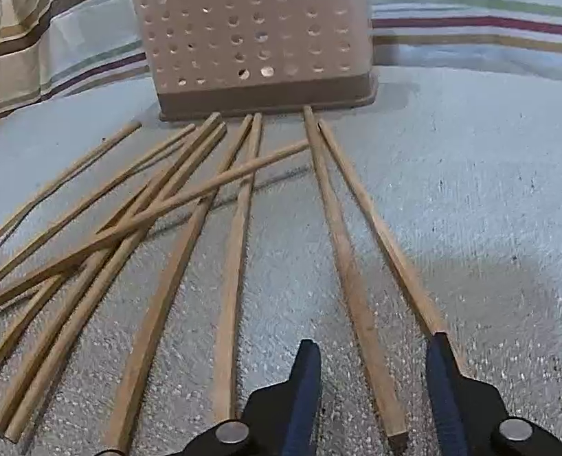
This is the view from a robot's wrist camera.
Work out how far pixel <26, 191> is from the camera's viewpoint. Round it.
30 cm
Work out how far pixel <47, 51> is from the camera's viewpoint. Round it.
62 cm
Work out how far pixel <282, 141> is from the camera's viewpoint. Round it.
27 cm
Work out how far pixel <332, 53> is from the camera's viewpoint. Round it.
28 cm
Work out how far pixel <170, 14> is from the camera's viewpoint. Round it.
28 cm
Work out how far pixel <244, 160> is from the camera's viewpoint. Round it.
26 cm
